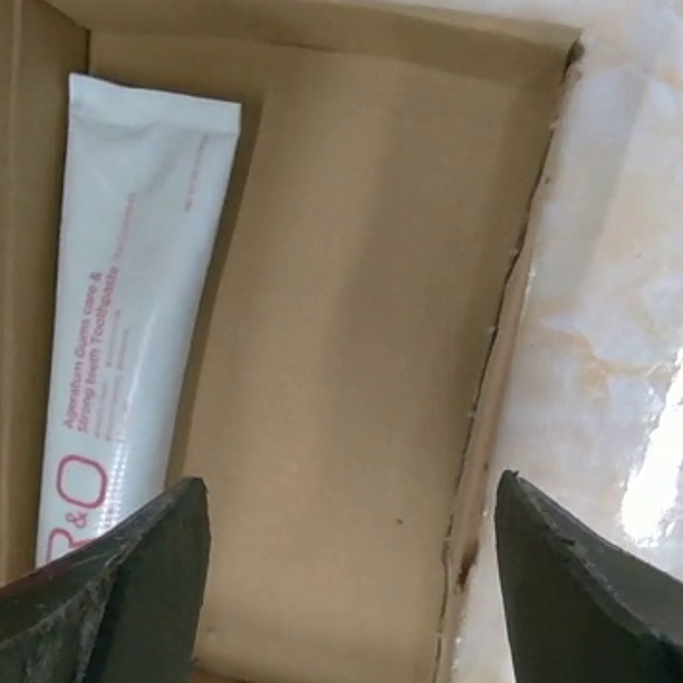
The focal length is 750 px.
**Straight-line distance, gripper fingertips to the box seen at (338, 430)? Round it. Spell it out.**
seven centimetres

